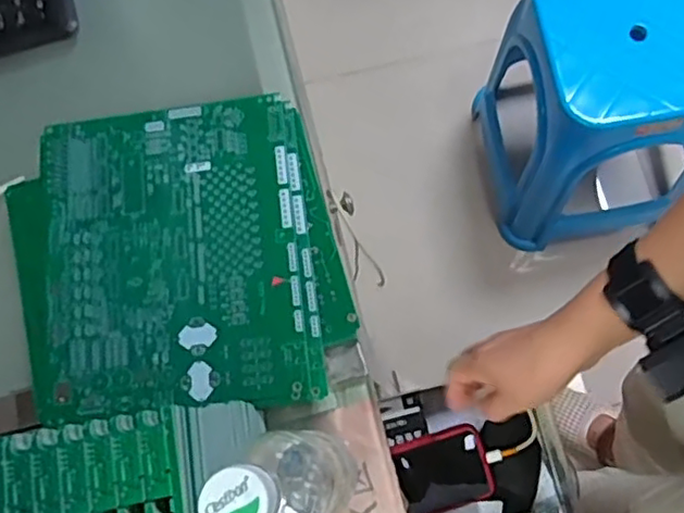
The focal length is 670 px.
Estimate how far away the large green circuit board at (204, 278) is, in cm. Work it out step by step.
Edges: (19, 291), (338, 247)
Physical span ≈ 25.9 cm
Span in pixels = sqrt((338 - 19)^2 + (291 - 247)^2) = 322 px
Distance from the camera = focal length * physical span / span in pixels = 670 * 25.9 / 322 = 53.9 cm
